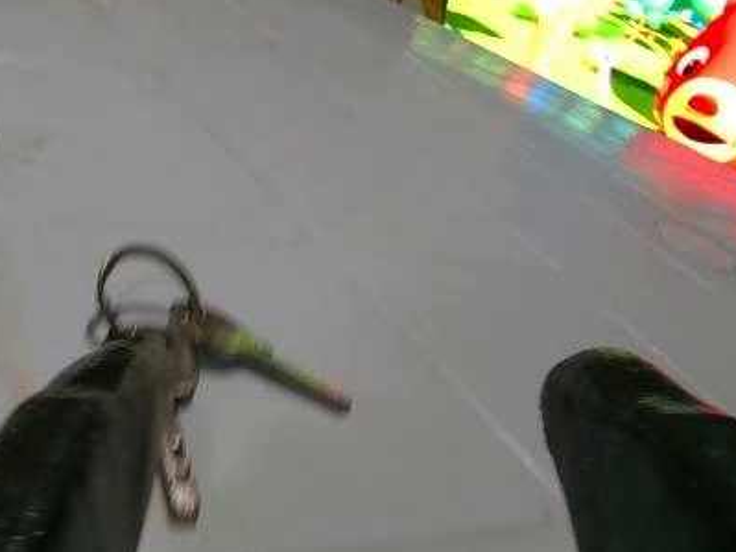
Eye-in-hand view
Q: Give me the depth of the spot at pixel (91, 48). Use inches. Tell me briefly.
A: The camera is 12.6 inches from the spot at pixel (91, 48).
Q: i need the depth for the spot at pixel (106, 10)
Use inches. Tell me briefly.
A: Roughly 14.9 inches.
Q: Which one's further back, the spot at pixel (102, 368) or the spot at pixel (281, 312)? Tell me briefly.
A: The spot at pixel (281, 312), I'd say.
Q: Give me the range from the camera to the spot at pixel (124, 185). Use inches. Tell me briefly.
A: It's about 9.0 inches away.
